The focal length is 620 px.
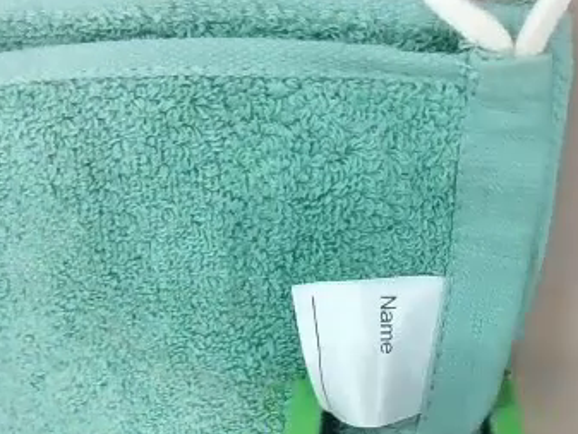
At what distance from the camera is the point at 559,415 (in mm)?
147

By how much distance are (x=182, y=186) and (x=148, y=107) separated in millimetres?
19

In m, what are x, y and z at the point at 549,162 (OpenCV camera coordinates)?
(0.052, -0.011, 0.117)

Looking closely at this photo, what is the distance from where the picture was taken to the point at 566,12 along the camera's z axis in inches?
4.27

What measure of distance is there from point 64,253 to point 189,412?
53 mm

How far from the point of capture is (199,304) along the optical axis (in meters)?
0.15

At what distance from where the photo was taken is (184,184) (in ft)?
0.45

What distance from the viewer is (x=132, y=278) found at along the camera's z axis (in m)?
0.15

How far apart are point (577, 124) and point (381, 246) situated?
49 mm

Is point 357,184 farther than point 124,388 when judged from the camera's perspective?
No

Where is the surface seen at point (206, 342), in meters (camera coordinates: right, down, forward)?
(-0.021, 0.030, 0.150)

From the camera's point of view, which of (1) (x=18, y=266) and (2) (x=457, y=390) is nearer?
(2) (x=457, y=390)

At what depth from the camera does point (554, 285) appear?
0.13 metres

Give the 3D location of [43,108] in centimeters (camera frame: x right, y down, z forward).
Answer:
(-5.7, -2.5, 13.6)

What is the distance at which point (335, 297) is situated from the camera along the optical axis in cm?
13.1

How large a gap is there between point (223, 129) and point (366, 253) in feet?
0.13

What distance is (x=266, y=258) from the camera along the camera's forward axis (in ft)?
0.45

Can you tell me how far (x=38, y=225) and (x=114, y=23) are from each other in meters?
0.05

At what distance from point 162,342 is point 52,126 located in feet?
0.19

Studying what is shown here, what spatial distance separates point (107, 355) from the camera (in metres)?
0.16

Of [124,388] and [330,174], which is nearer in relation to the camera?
[330,174]
